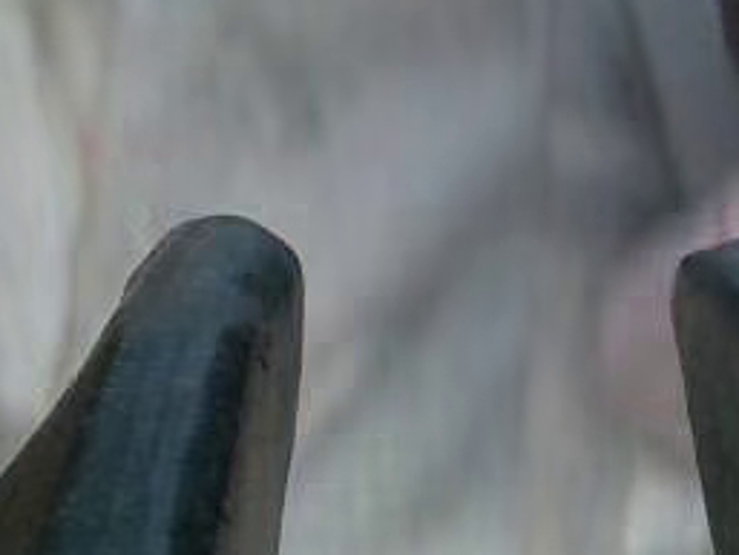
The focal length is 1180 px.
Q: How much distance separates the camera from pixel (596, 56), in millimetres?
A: 689 millimetres.
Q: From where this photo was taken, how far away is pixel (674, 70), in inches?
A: 26.7 inches.
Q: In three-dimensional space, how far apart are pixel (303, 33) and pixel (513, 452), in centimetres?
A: 29.0 centimetres.
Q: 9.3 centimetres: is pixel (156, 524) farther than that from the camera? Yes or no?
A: No.
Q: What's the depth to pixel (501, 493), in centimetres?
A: 66.3 centimetres.
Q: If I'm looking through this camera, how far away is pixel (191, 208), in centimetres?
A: 72.8 centimetres.
